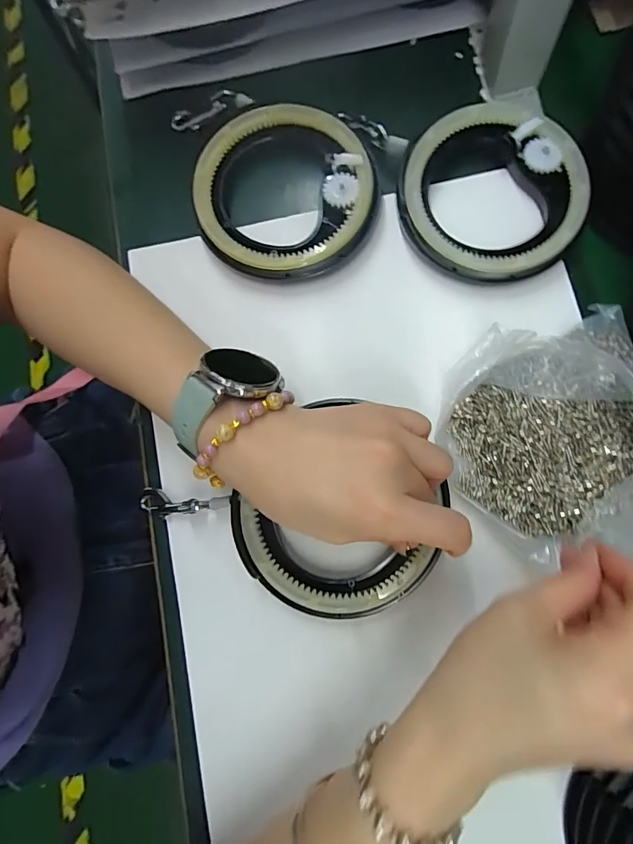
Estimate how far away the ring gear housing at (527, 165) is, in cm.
29.8
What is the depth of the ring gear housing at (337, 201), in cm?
30.4
